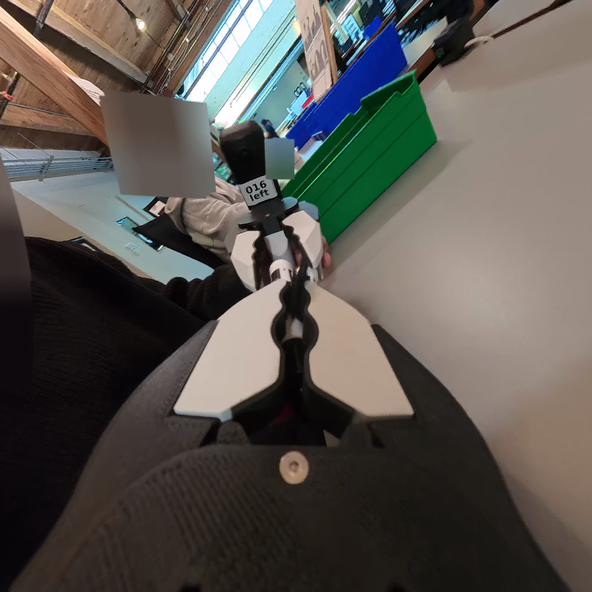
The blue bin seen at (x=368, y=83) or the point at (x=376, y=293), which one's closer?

point at (x=376, y=293)

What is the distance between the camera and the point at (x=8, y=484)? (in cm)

18.2

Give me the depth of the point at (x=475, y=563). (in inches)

1.6

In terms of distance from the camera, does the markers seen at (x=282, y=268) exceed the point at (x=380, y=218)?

No

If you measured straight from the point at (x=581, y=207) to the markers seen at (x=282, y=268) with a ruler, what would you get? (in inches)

8.8

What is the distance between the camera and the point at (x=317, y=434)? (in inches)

10.0

